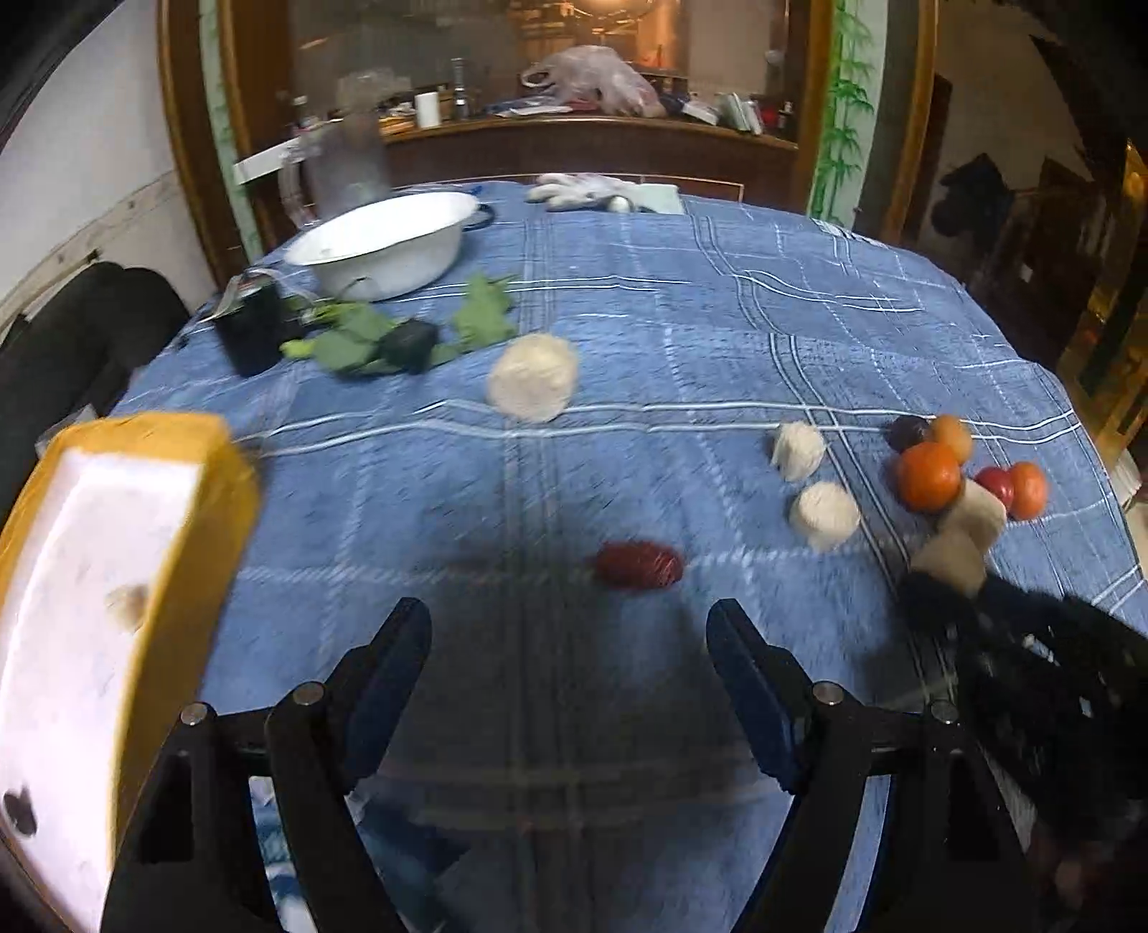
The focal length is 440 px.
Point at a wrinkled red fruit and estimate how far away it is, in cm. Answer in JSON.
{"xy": [639, 565], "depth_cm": 13.1}
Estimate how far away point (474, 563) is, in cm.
14.5
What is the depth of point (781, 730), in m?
0.07
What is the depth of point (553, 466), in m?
0.17
